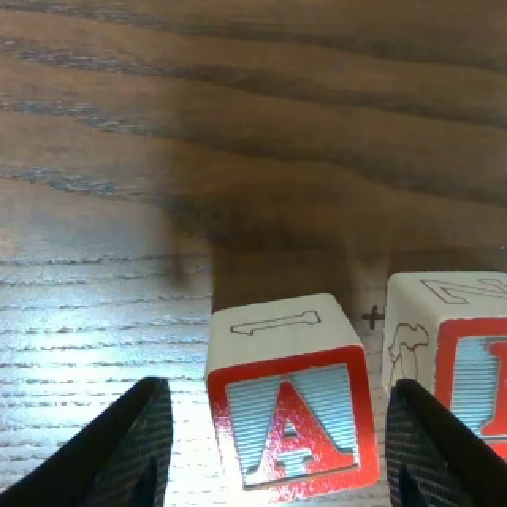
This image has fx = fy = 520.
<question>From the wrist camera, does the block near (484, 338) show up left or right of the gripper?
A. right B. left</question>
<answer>A</answer>
